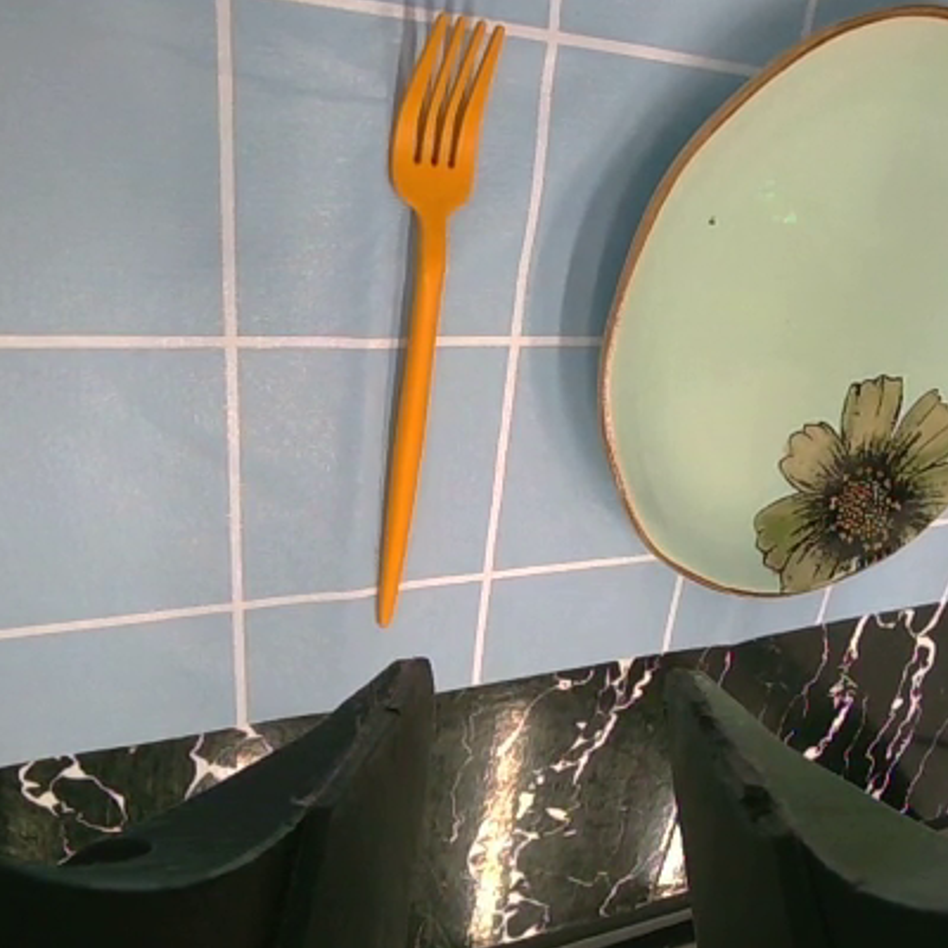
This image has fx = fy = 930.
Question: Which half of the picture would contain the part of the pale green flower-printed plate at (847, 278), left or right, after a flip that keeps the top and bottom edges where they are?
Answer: left

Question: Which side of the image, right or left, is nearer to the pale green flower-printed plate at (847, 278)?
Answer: right

